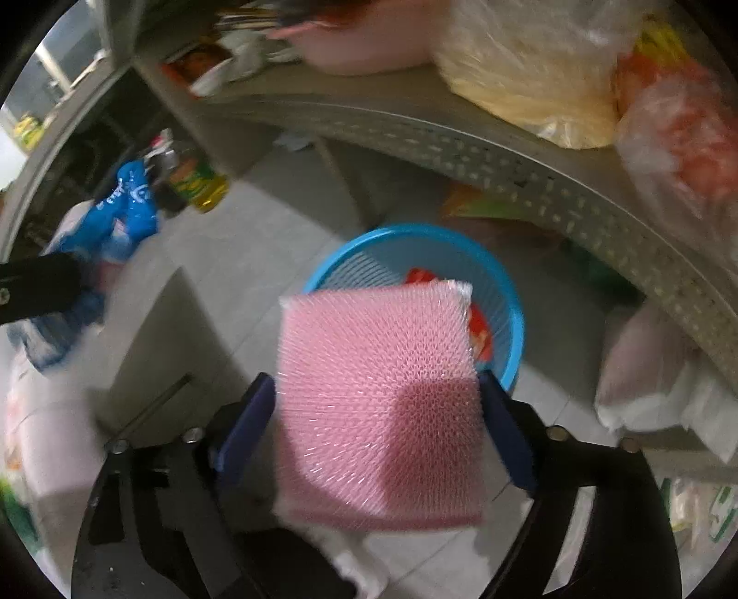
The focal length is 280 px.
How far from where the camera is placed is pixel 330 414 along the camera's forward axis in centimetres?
10.5

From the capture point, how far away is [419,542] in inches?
14.26

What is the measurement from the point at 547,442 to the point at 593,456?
1.6 centimetres

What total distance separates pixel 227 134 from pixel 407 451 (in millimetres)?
1011

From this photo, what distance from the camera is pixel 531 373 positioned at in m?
0.433

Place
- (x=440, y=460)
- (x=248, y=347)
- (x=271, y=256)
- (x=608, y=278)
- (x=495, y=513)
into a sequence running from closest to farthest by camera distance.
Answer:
1. (x=440, y=460)
2. (x=495, y=513)
3. (x=608, y=278)
4. (x=248, y=347)
5. (x=271, y=256)

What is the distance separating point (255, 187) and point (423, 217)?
58.8 centimetres

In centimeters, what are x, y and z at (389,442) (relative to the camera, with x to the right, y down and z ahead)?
(0.5, 5.1, 9.6)

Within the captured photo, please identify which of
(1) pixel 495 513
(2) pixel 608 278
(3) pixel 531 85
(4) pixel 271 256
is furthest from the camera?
(4) pixel 271 256

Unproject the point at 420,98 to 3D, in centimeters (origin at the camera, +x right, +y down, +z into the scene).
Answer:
(4.2, -20.2, 22.4)

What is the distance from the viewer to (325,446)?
0.326 feet

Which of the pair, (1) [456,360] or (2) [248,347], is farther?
(2) [248,347]

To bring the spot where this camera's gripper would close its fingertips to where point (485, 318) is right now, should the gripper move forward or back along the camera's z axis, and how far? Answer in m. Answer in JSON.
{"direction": "forward", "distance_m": 0.191}

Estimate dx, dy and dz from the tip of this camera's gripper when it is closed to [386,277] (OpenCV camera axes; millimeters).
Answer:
(11, -72, 259)

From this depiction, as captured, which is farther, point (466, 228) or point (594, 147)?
point (466, 228)

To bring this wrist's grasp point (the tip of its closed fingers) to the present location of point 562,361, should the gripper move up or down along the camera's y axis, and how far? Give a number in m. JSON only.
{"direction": "down", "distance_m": 0.066}

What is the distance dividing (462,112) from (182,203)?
1.123m

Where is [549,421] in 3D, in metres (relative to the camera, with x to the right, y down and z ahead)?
(0.295, 0.203, 0.394)

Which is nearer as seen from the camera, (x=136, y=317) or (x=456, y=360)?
(x=456, y=360)

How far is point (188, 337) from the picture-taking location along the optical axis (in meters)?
0.647

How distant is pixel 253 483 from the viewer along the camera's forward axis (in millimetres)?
456

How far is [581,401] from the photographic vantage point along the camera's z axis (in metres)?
0.387

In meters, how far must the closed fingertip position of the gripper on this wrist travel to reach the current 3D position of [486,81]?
0.235

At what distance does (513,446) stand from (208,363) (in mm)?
703

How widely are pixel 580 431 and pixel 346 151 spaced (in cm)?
63.0

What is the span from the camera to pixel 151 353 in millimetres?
671

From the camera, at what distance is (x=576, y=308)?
0.444 metres
